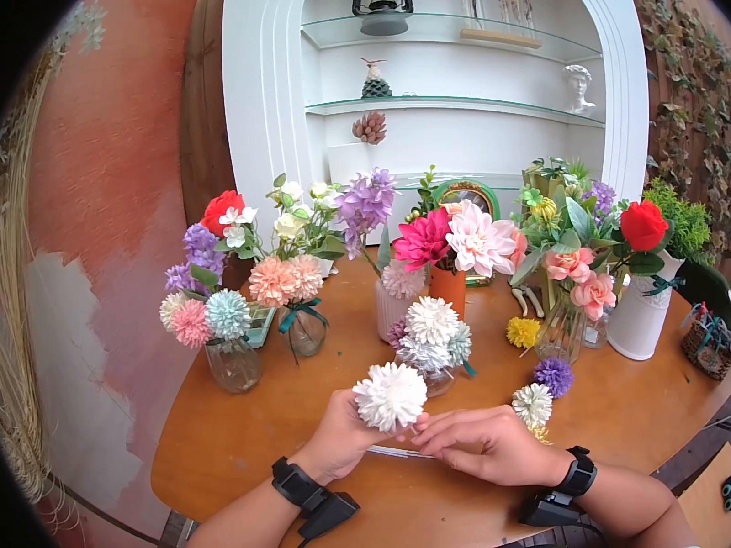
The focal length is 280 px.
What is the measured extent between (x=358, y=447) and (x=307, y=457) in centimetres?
5.4

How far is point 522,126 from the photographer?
2.004 ft

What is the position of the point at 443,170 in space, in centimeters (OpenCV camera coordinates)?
(19.6, -26.8, 66.7)

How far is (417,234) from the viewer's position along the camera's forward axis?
1.259ft

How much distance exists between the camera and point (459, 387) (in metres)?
0.372

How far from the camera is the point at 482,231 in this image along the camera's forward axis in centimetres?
33.2

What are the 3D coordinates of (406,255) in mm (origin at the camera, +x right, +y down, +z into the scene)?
(53, -24, 363)

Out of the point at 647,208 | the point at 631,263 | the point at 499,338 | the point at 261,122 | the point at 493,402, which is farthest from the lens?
the point at 261,122

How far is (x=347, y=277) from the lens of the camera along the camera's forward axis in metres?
0.699

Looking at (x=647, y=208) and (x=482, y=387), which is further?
(x=482, y=387)

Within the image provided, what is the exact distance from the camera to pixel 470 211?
0.325 m

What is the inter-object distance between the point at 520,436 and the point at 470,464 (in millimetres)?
53

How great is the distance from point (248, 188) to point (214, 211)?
1.001 ft

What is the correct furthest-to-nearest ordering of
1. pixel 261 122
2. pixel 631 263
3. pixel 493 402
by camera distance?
pixel 261 122 > pixel 493 402 > pixel 631 263

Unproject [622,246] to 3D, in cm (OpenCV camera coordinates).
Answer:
(31.6, -4.0, 23.8)

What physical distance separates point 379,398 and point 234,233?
24.6 centimetres

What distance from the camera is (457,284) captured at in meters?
0.424

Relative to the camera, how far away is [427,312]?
1.068 feet

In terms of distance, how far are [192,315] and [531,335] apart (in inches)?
20.10

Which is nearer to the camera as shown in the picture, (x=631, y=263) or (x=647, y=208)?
(x=647, y=208)

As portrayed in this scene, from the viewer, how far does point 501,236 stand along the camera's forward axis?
1.062 ft

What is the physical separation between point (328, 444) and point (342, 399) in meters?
0.048

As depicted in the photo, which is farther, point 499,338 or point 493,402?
point 499,338
